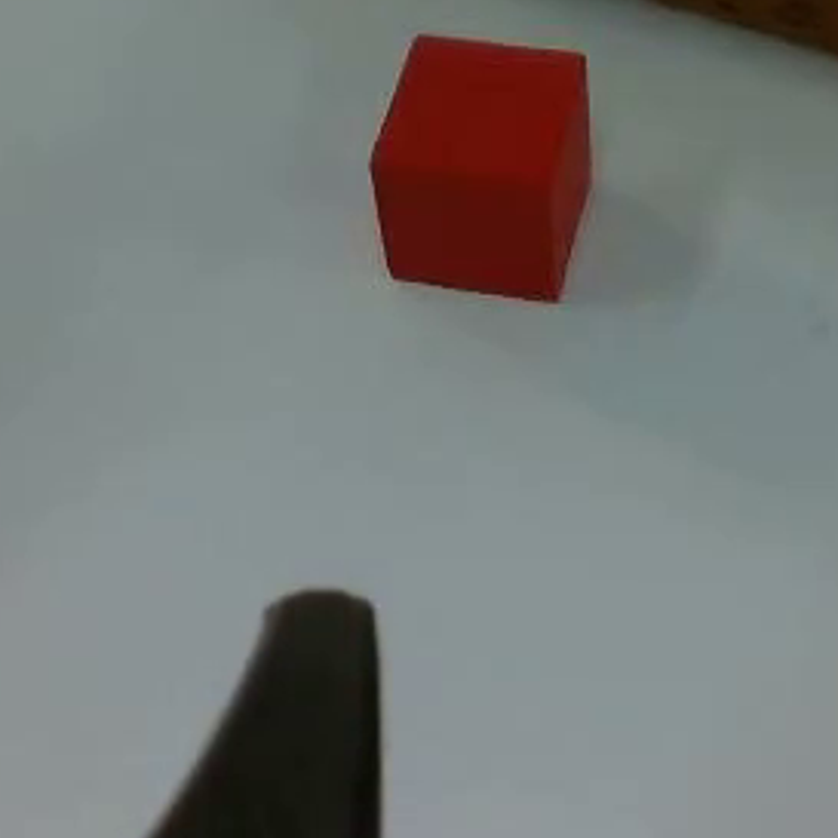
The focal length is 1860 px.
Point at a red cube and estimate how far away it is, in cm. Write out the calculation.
Position in the image: (483, 142)
Opposite edges: (466, 288), (496, 44)
Size in pixels = sqrt((496 - 466)^2 + (288 - 44)^2) = 246 px
Physical size ≈ 6.5 cm
Depth = focal length * physical size / size in pixels = 1860 * 6.5 / 246 = 49.1 cm
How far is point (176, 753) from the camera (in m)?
0.428
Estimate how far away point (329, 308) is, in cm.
50.8
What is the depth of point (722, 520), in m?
0.450
